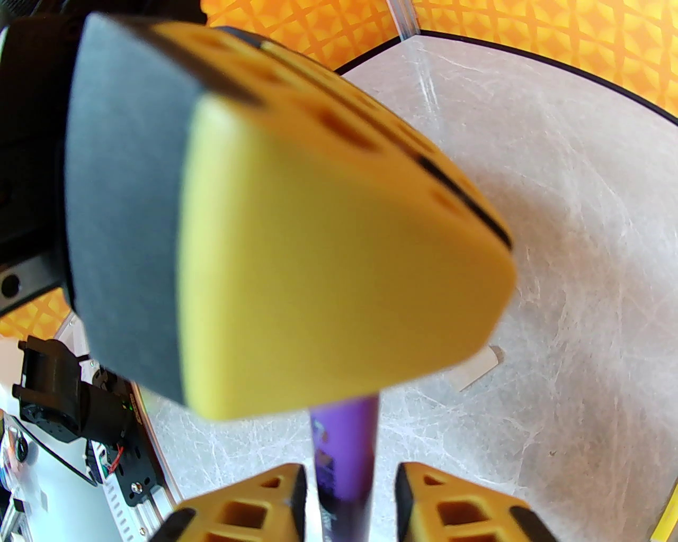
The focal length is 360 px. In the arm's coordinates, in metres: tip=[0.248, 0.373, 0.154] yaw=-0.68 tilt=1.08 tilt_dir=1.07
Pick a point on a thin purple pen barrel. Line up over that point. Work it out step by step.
Thin purple pen barrel: at (345, 427)
Spot straight below the gripper: (351, 469)
Gap right in the image ≈ 0.008 m
Gap up in the image ≈ 0.006 m
Image right, in the arm's axes = (cos(yaw), sin(yaw)) = (cos(-0.68), sin(-0.68)) = (0.778, -0.629)
Image up, in the arm's axes = (-sin(yaw), cos(yaw)) = (0.629, 0.778)
Move = gap right * image right + gap up * image up = 0.008 * (0.778, -0.629) + 0.006 * (0.629, 0.778) = (0.010, 0.000) m
Goal = tip + move = (0.248, 0.373) + (0.010, 0.000) = (0.258, 0.373) m
Distance to move = sqrt(0.010^2 + 0.000^2) = 0.010 m
Lined up before the move (within 0.02 m)? 0.010 < 0.02, so yes
